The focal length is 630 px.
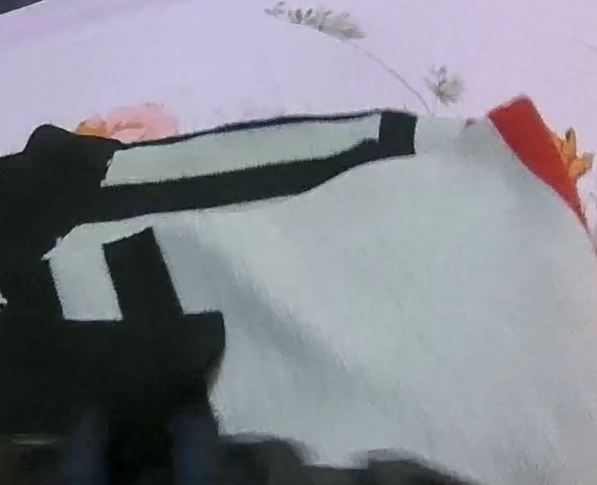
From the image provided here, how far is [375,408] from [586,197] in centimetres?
11.7

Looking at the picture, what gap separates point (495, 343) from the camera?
0.162 metres

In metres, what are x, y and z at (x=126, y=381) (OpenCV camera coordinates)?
(-0.042, 0.035, 0.150)

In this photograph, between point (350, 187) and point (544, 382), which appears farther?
point (350, 187)

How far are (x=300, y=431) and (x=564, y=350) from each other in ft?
0.242

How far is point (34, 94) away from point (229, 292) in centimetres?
19.3

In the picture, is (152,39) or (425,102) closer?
(425,102)

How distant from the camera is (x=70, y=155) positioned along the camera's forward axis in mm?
246

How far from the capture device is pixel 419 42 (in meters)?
0.292

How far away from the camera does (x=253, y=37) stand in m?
0.312

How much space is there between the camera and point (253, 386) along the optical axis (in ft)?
0.538

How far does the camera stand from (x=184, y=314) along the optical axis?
18.2 cm

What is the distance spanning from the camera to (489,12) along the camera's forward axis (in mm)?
307

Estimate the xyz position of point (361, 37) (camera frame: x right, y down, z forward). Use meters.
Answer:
(0.035, -0.100, 0.299)

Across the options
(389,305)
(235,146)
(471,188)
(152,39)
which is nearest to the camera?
(389,305)

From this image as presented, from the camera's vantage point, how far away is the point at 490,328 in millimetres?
166

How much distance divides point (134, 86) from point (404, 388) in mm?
208

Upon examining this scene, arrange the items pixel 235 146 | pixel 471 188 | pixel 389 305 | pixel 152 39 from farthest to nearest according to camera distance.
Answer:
pixel 152 39 > pixel 235 146 > pixel 471 188 > pixel 389 305

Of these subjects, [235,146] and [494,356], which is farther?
[235,146]

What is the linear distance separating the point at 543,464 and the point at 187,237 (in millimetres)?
129

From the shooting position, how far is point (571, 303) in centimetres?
16.4

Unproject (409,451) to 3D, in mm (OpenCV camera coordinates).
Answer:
(29, 49, 145)

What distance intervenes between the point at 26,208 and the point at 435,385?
16.7 centimetres
